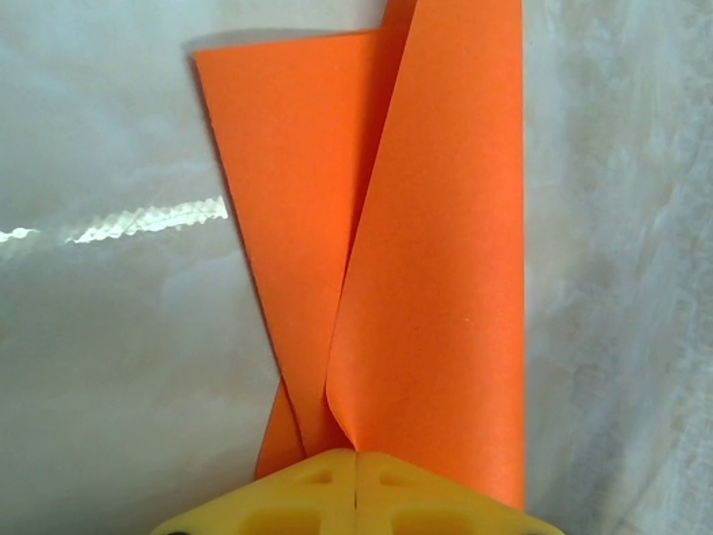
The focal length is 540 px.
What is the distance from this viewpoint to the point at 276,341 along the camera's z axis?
0.267ft

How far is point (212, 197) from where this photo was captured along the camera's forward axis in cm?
7.4

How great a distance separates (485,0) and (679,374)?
22.4 cm

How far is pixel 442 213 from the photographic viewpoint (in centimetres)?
9.2

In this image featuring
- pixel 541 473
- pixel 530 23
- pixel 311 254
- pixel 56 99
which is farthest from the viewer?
pixel 541 473

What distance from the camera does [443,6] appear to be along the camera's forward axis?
0.09m

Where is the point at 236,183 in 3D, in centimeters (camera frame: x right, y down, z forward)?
(-1.7, -1.2, 7.5)

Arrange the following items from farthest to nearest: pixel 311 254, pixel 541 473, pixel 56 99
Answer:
pixel 541 473
pixel 311 254
pixel 56 99

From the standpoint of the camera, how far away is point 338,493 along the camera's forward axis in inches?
2.88

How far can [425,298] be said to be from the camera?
9.2 cm

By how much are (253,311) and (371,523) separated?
0.03 m

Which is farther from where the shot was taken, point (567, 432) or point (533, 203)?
point (567, 432)

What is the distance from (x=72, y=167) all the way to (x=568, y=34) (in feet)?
0.44

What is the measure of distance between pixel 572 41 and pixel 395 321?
10.4 centimetres

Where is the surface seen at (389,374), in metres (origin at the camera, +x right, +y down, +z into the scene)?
(0.006, 0.018, 0.091)

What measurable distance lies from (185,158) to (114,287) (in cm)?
1.9

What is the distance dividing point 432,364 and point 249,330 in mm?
33

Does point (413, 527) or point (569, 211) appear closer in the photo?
point (413, 527)

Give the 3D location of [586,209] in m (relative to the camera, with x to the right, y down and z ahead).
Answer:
(0.069, -0.017, 0.161)

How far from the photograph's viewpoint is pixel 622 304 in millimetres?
188

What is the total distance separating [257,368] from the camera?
0.08 meters

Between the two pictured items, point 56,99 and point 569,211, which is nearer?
point 56,99

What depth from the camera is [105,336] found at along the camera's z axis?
0.212ft
